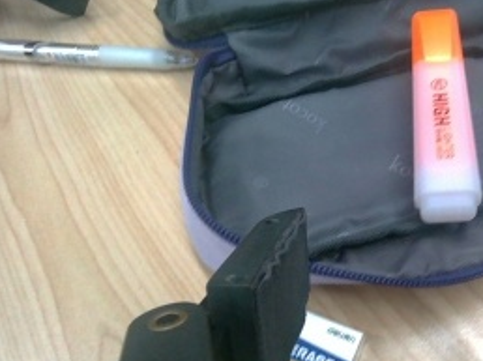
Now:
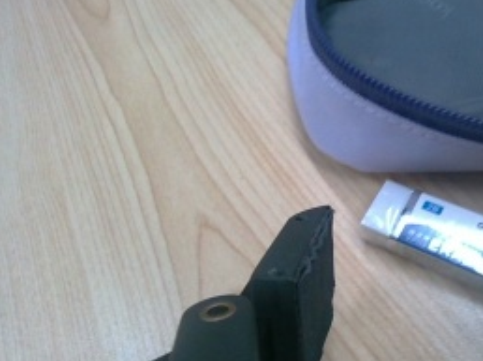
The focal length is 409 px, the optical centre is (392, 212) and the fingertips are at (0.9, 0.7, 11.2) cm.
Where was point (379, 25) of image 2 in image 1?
[262, 139]
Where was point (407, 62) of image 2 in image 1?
[283, 178]
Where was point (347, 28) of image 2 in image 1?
[234, 143]
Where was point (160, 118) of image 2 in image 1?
[63, 229]
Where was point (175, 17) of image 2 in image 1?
[77, 122]
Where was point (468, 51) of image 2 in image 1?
[335, 166]
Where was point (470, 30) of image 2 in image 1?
[339, 145]
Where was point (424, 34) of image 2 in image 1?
[299, 149]
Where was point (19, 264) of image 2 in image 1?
out of view
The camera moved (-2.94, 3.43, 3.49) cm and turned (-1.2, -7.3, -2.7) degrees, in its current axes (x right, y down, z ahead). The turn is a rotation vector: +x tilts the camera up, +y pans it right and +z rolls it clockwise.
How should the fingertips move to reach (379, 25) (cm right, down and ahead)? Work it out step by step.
Match in image 1: (262, 139)
Lens distortion: small
Corrected for the turn = (262, 139) rotated by (1.2, 7.3, 2.7) degrees = (321, 128)
Parallax in y = 128 - 25 = 103 px
Pixels from centre = 128 - 212 = -84 px
Depth = (focal length · move down - pixels from centre · move ahead) / parallax = (409 · 3.43 - (-84) · 3.49) / 103 = (1402.87 - (-293.16)) / 103 = 1696.03 / 103 = 16.5 cm
Right of the camera = (x - centre x) · depth / focal length = (379 - 392) · 16.5 / 409 = -0.5 cm
Down from the camera = (y - centre y) · depth / focal length = (25 - 212) · 16.5 / 409 = -7.5 cm
Offset = (right, down, depth) - fingertips = (-0.5, -7.5, 16.5) - (0.9, 0.7, 11.2) = (-1.4, -8.2, 5.3) cm
Between the fingers? no
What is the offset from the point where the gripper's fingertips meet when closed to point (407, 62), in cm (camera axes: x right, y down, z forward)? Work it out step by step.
Match in image 1: (283, 178)
Lens distortion: small
Corrected for the turn = (283, 178) rotated by (1.2, 7.3, 2.7) degrees = (339, 167)
Parallax in y = 167 - 62 = 105 px
Pixels from centre = 167 - 212 = -45 px
Depth = (focal length · move down - pixels from centre · move ahead) / parallax = (409 · 3.43 - (-45) · 3.49) / 105 = (1402.87 - (-157.05)) / 105 = 1559.92 / 105 = 14.9 cm
Right of the camera = (x - centre x) · depth / focal length = (407 - 392) · 14.9 / 409 = 0.5 cm
Down from the camera = (y - centre y) · depth / focal length = (62 - 212) · 14.9 / 409 = -5.5 cm
Offset = (right, down, depth) - fingertips = (0.5, -5.5, 14.9) - (0.9, 0.7, 11.2) = (-0.4, -6.2, 3.7) cm
Between the fingers? no
